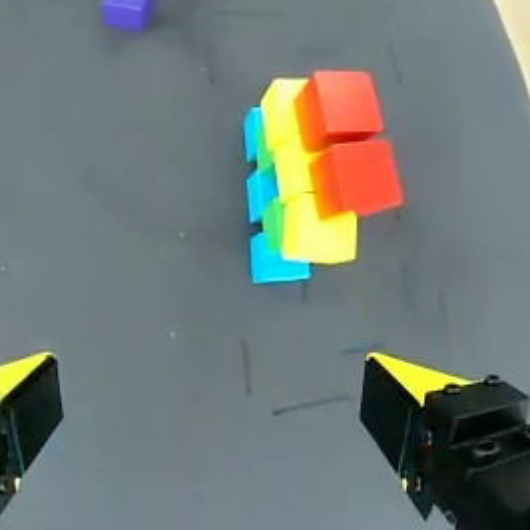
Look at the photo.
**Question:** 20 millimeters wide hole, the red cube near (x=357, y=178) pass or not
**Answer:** no

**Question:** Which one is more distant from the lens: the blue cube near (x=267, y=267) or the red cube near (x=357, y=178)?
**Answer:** The blue cube is further.

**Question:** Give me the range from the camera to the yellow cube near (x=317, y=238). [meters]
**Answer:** The yellow cube near (x=317, y=238) sits about 0.200 meters away.

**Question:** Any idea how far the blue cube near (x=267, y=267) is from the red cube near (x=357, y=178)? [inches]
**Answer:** They're about 3.7 inches apart.

